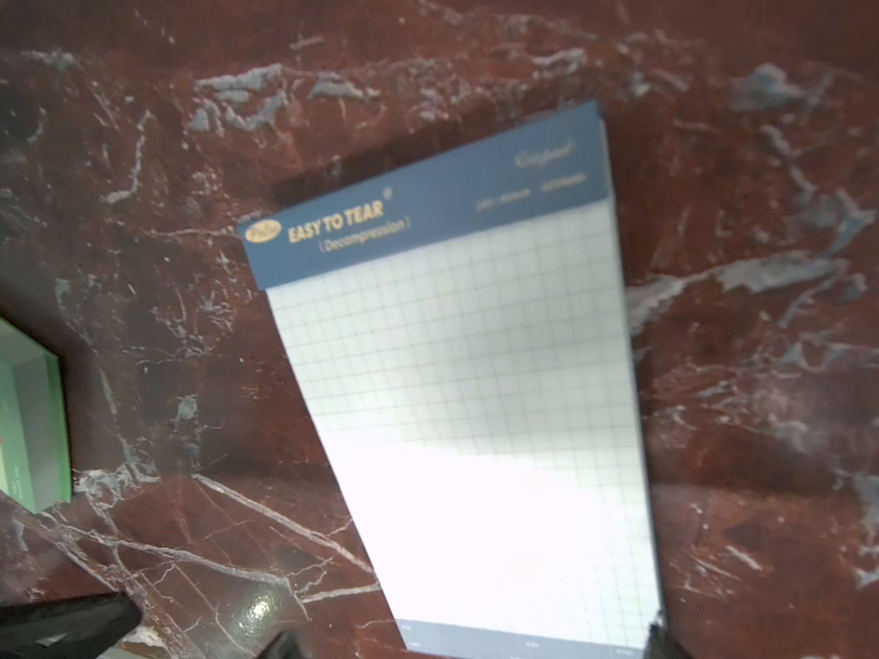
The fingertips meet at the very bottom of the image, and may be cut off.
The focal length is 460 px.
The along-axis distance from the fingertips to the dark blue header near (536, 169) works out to 1.4 inches.
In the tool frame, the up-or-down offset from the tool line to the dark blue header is 3.3 inches up.
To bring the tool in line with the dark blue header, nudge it right.
